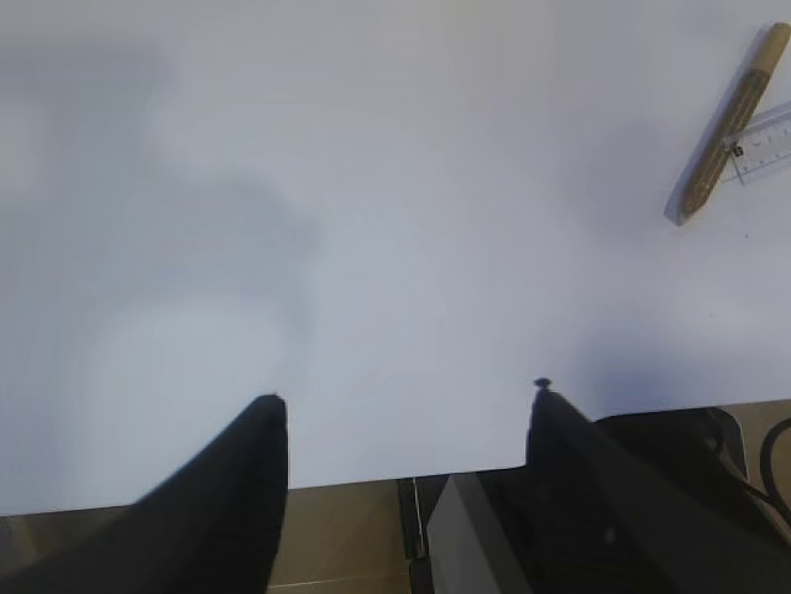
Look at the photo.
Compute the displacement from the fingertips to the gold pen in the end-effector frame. right: 20.2 centimetres / up: 5.0 centimetres / forward: 26.9 centimetres
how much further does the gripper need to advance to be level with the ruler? around 26.5 centimetres
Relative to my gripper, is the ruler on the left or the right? right
